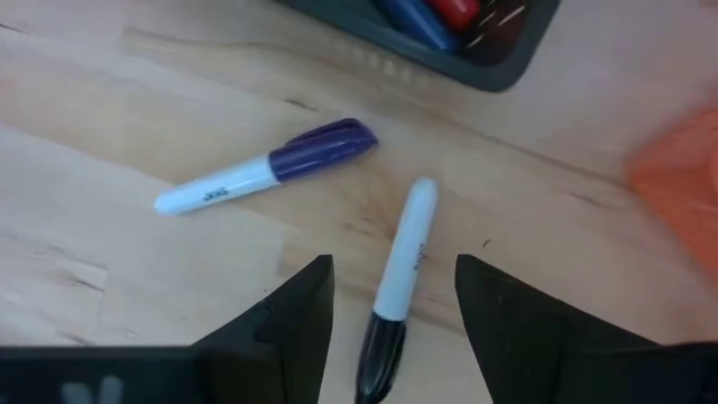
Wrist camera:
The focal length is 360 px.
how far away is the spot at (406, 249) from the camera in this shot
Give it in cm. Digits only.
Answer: 13
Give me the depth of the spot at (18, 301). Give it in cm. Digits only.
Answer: 16
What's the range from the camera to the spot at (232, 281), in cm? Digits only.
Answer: 15
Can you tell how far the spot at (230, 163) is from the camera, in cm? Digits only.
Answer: 14
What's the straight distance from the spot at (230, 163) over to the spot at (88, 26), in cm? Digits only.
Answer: 8
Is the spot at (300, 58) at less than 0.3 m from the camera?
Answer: Yep
